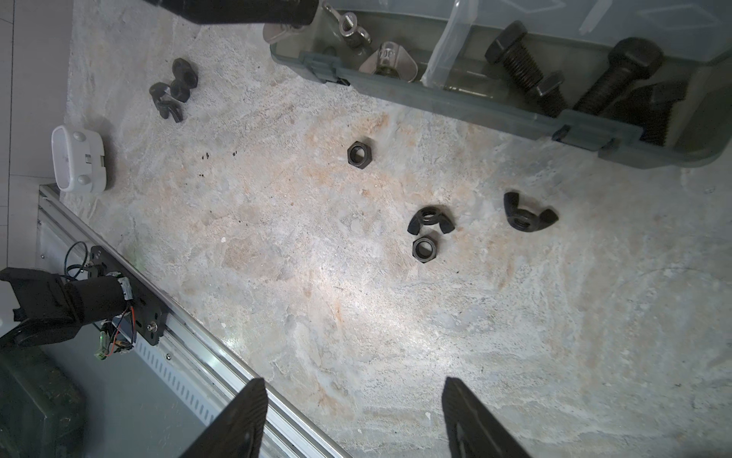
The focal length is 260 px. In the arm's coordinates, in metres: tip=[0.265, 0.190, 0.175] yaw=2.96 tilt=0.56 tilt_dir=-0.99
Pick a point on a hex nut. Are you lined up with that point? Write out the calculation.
Hex nut: pixel (359, 151)
Spot straight below the gripper: (419, 289)
Error right in the picture ≈ -0.058 m
Error up in the picture ≈ 0.124 m
Picture right, in the arm's axes = (cos(yaw), sin(yaw)) = (cos(2.96), sin(2.96)) = (-0.984, 0.181)
Picture up, in the arm's axes = (-sin(yaw), cos(yaw)) = (-0.181, -0.984)
Move = error right · picture right + error up · picture up = -0.058 · (-0.984, 0.181) + 0.124 · (-0.181, -0.984) = (0.035, -0.133) m
New position = tip + move = (0.265, 0.190) + (0.035, -0.133) = (0.300, 0.057) m
Length of the move = √(0.035² + (-0.133)²) = 0.138 m
Lined up (within 0.02 m)? 0.138 ≥ 0.02, so no
